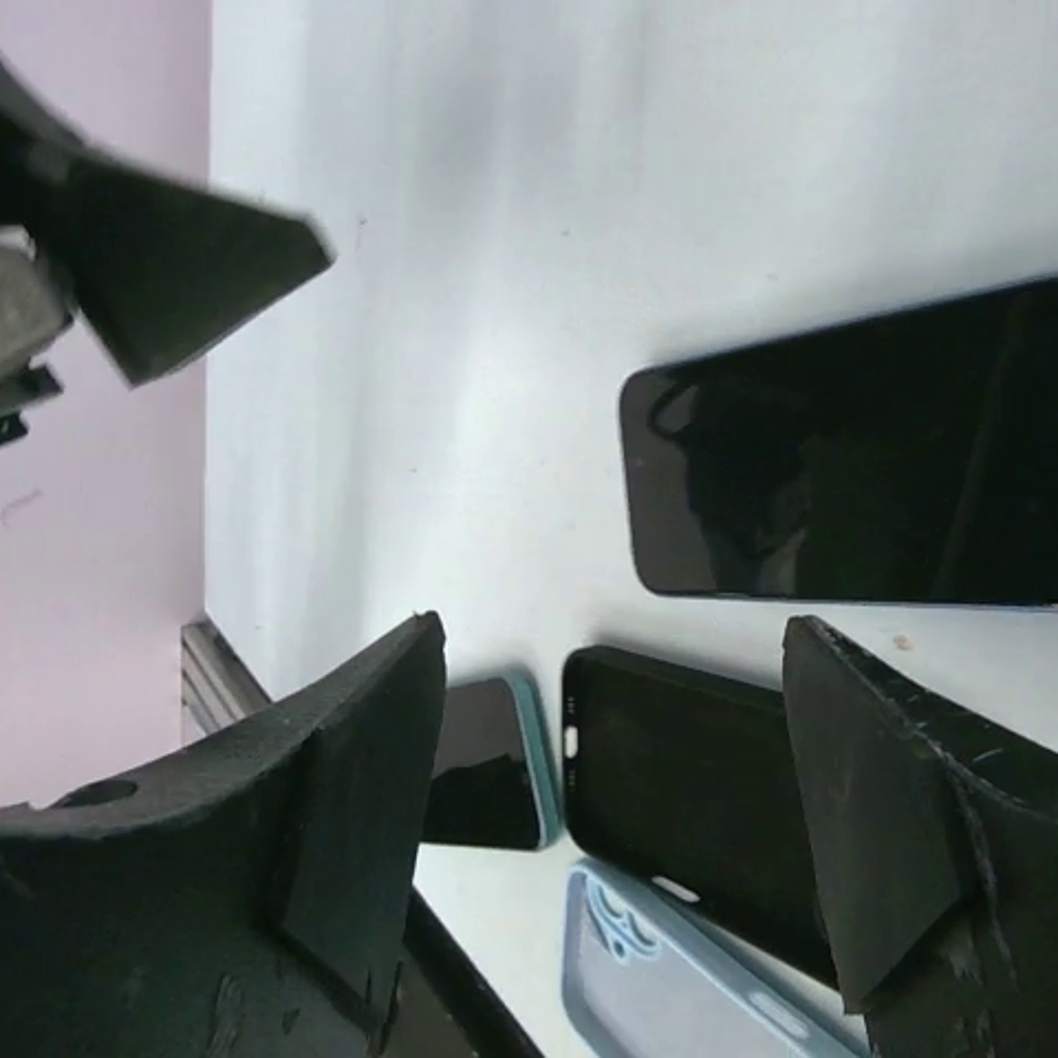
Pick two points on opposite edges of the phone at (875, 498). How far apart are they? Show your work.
Actual size ~ 6.9 cm
Opposite edges: (859, 323), (885, 599)
Apparent size = sqrt((885 - 859)**2 + (599 - 323)**2) = 277 px
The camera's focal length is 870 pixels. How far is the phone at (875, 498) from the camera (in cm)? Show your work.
Depth = focal length * actual size / apparent size = 870 * 6.9 / 277 = 21.7 cm
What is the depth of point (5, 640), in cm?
65.9
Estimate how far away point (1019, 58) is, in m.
0.184
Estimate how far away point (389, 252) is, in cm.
40.7
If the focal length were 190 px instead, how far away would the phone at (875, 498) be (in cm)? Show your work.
Depth = focal length * actual size / apparent size = 190 * 6.9 / 277 = 4.7 cm
